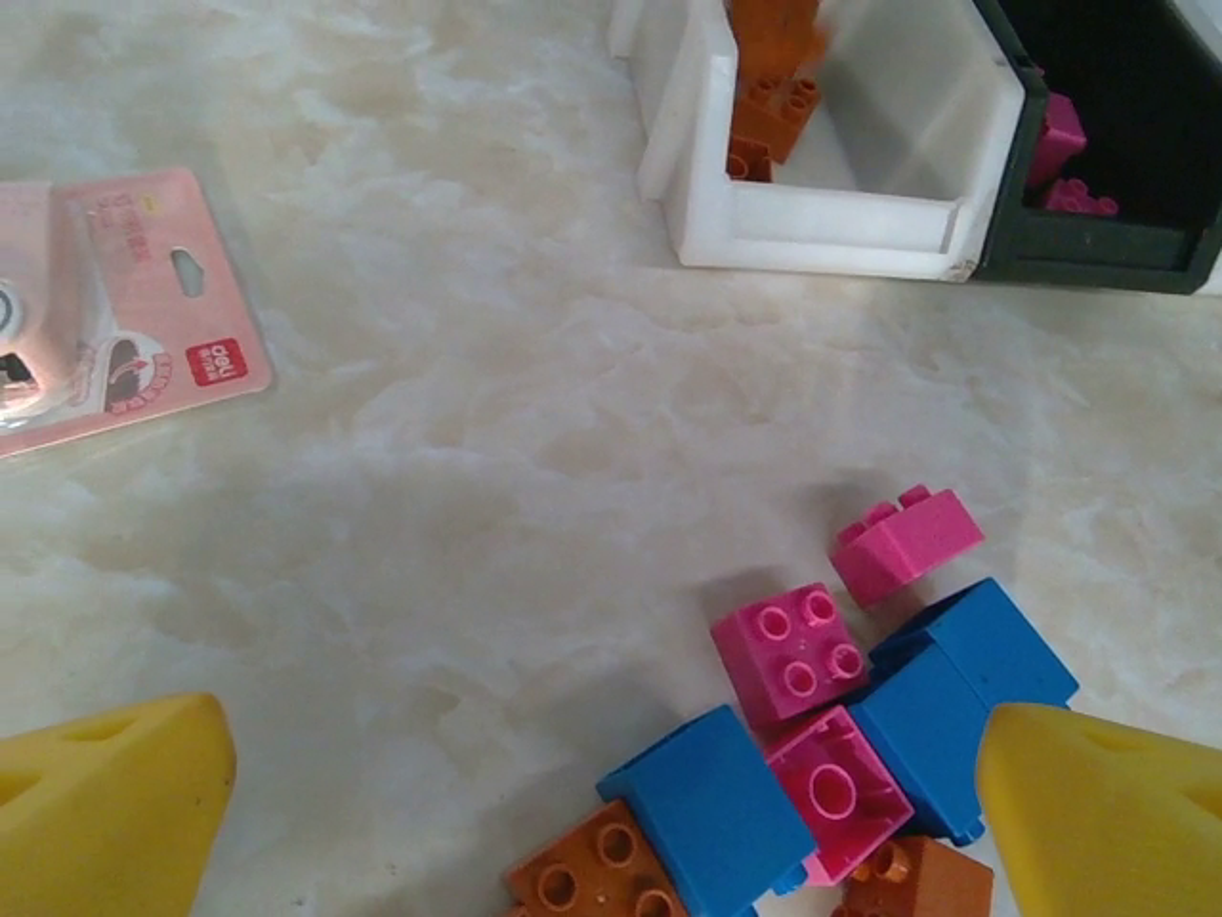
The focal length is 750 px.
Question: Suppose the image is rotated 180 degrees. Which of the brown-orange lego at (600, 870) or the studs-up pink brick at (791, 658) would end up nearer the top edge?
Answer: the brown-orange lego

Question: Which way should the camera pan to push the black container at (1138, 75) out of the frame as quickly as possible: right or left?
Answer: left

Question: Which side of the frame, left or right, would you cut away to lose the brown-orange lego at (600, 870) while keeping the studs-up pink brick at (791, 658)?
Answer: left

